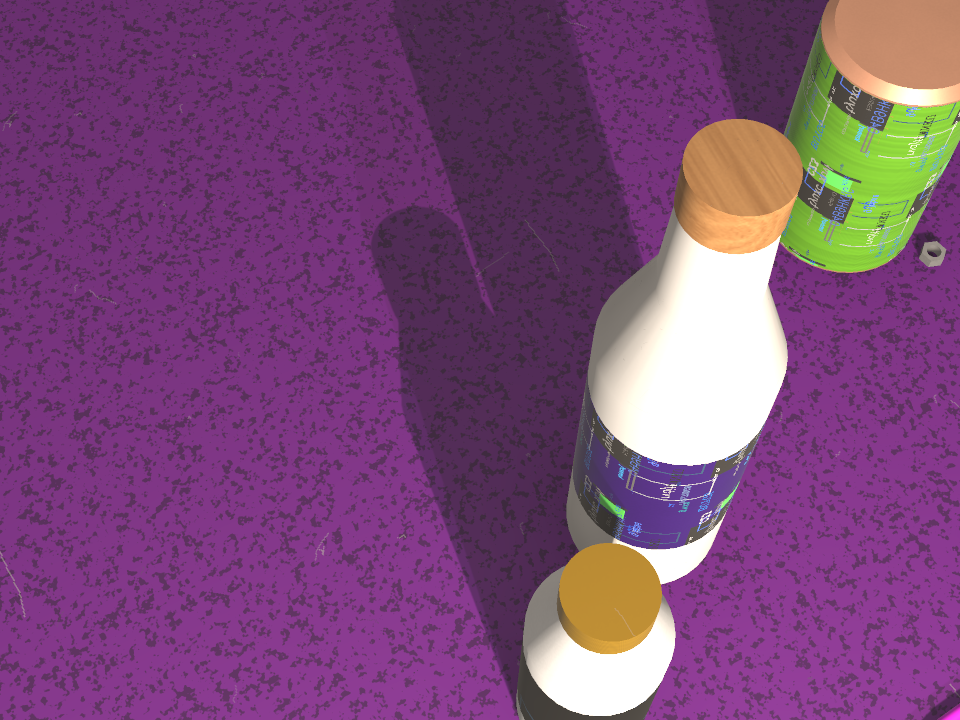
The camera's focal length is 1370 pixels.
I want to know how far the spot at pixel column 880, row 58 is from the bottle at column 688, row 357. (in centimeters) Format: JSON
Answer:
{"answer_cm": 17.7}
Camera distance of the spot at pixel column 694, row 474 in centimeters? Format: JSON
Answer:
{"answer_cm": 43.7}
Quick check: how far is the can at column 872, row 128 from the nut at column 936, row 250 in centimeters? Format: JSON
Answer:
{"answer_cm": 11.3}
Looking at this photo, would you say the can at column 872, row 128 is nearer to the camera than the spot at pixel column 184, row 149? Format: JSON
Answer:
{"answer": true}
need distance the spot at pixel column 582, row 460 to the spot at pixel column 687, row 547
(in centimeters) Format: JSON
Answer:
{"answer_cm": 5.6}
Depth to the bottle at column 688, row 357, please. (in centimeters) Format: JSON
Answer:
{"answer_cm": 39.1}
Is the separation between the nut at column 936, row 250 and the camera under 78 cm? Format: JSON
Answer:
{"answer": true}
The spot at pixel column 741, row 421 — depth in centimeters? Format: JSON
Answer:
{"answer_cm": 41.1}
